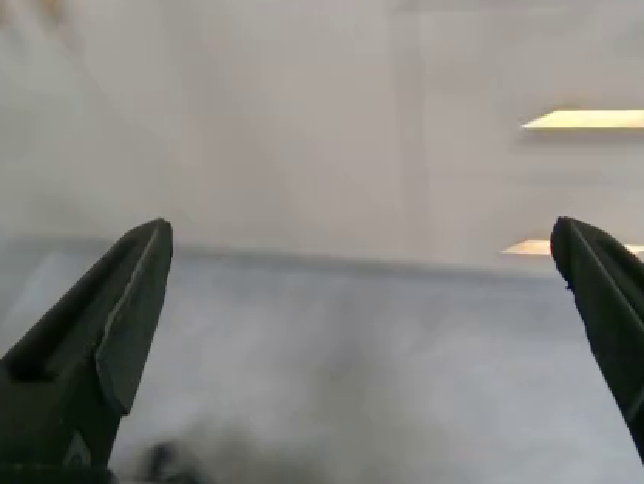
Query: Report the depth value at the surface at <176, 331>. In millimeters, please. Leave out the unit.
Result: 961
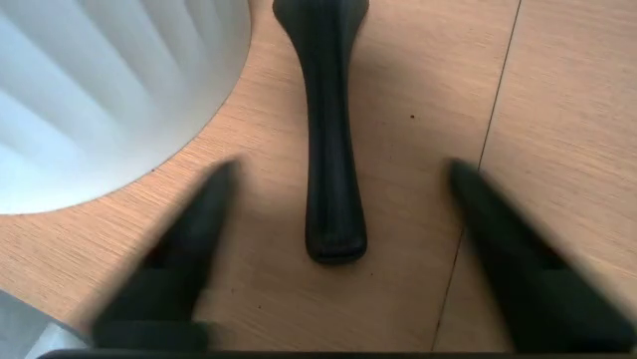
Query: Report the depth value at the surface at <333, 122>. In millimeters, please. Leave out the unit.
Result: 132
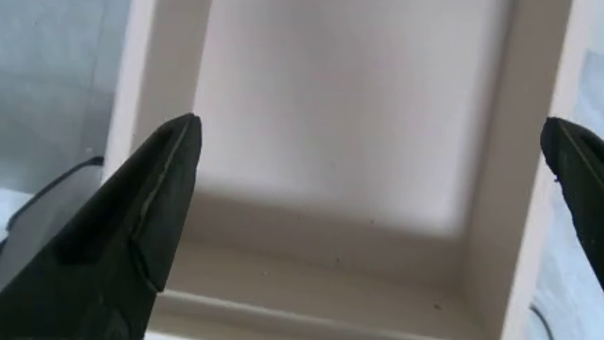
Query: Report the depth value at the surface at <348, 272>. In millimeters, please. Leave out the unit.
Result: 485
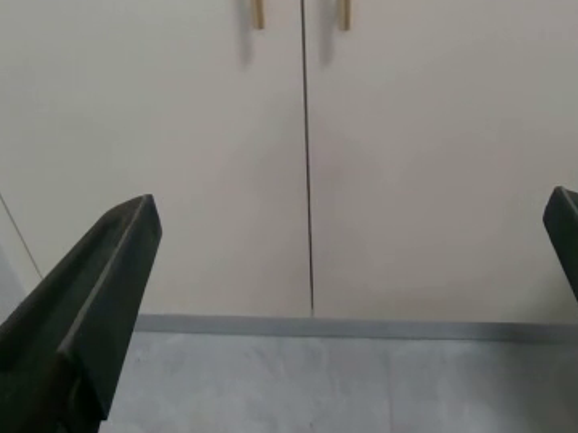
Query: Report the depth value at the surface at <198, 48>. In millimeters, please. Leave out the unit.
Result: 540
